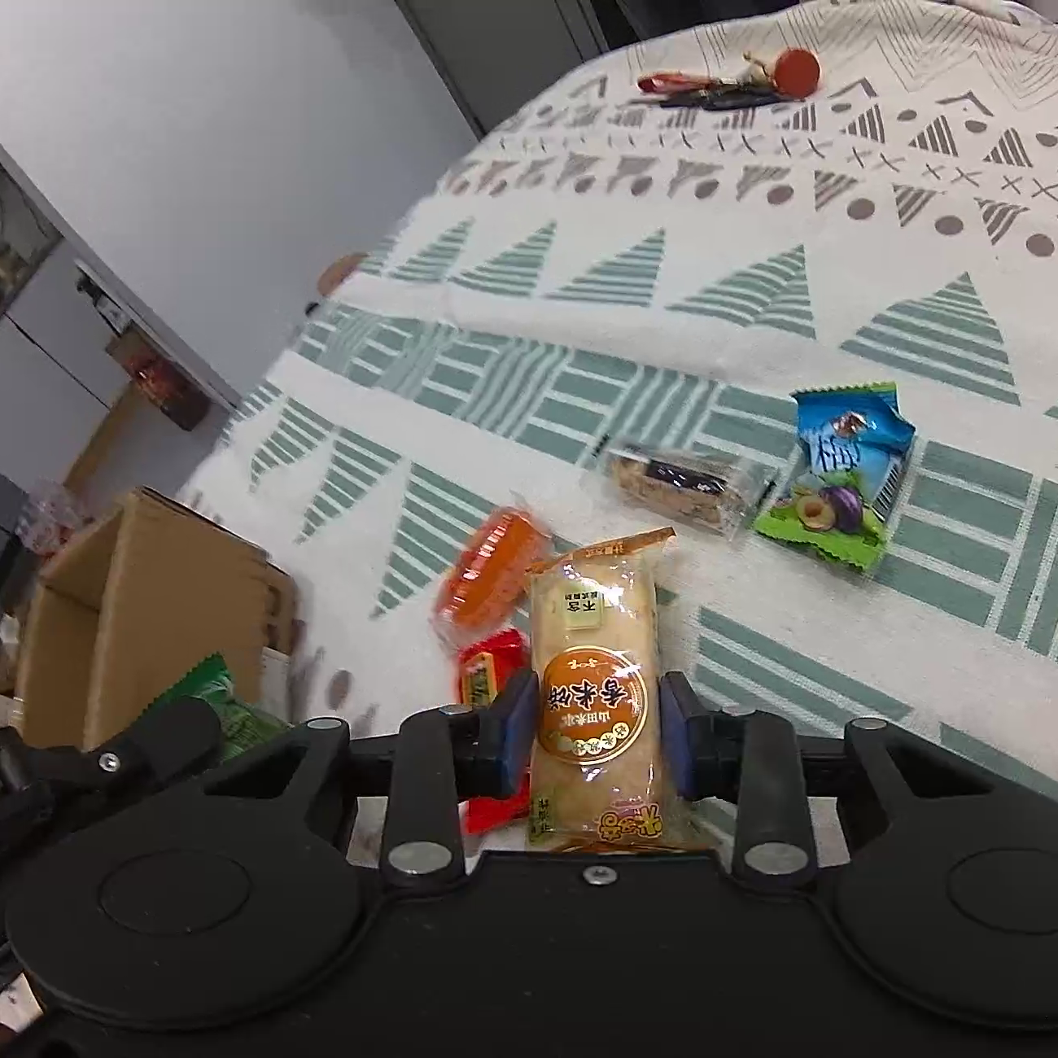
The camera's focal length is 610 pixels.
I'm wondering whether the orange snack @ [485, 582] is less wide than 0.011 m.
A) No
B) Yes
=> A
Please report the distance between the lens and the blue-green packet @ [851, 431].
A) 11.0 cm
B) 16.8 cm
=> B
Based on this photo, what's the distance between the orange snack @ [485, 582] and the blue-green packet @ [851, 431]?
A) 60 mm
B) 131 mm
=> B
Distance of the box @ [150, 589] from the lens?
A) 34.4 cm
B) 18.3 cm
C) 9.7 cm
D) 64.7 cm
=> B
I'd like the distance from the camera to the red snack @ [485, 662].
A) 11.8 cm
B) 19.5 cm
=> B
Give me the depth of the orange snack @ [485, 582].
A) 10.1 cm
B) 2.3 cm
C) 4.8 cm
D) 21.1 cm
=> D
